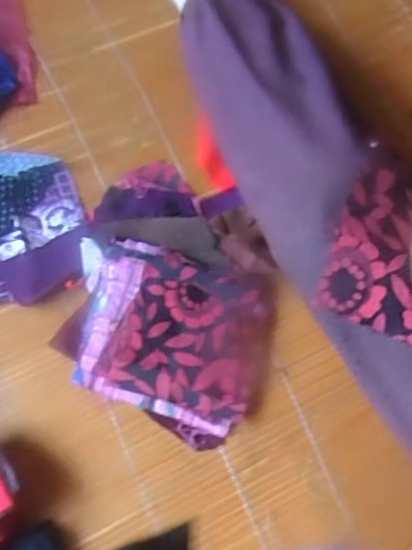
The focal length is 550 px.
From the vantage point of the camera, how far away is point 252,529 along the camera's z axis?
0.38 m

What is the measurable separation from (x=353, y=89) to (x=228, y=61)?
0.414 ft

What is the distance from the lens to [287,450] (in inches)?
15.51

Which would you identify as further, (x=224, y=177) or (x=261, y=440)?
(x=224, y=177)

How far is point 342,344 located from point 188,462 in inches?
5.86

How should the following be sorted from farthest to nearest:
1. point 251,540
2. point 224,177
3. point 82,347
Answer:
1. point 224,177
2. point 82,347
3. point 251,540

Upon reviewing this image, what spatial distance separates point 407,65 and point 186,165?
0.23 m

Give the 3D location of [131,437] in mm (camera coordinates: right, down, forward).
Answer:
(-52, 119, 400)

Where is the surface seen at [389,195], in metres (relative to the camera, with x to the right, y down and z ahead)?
(0.110, -0.047, 0.316)

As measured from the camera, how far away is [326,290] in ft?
1.01

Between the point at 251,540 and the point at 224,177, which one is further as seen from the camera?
the point at 224,177

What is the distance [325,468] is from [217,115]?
270mm

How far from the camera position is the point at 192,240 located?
0.41 meters

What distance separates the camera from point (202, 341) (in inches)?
16.08

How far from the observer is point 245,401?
39.8 cm

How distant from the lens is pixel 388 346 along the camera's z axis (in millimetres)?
312

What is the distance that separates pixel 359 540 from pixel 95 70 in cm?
44.6

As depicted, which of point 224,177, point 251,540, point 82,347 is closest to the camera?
point 251,540

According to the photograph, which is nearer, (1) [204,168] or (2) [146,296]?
(2) [146,296]

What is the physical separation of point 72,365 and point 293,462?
0.18 meters

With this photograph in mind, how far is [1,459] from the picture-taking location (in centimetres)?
37.7

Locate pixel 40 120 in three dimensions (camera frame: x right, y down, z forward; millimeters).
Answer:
(-137, -130, 502)

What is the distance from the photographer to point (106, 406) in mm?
409
